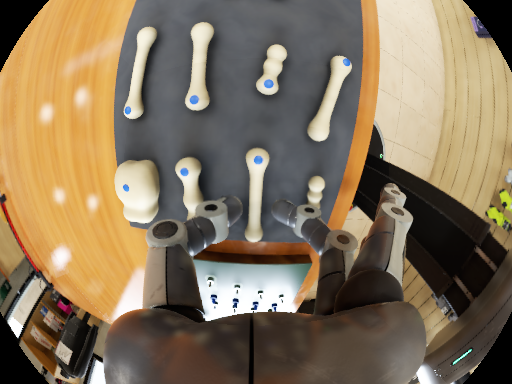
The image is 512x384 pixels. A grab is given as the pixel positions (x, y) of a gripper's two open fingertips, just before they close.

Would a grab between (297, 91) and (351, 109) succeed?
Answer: Yes

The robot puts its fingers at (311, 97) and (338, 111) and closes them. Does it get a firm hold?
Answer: Yes

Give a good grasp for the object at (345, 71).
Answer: [[312, 90], [341, 106]]

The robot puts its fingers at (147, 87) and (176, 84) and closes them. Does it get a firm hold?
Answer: No

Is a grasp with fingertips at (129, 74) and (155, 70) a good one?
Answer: Yes

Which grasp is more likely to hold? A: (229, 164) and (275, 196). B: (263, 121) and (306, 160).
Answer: A

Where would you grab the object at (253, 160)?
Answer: [[239, 195], [271, 195]]

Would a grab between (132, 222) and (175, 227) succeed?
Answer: No

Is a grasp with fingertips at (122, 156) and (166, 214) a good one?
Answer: Yes

